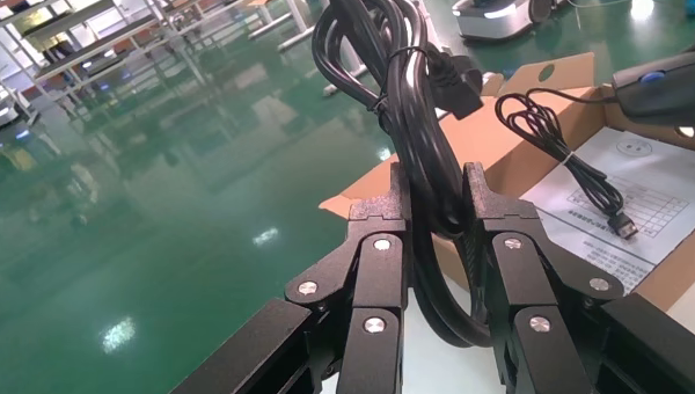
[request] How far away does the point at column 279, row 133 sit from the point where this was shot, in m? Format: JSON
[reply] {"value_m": 2.839}
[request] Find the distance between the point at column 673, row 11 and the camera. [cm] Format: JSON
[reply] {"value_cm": 200.8}
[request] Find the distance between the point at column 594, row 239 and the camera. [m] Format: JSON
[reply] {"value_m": 0.386}
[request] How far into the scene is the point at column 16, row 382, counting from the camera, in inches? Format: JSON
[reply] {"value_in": 82.1}
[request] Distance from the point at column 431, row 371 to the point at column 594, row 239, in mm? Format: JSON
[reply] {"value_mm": 166}
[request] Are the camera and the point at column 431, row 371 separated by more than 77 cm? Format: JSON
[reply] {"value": false}
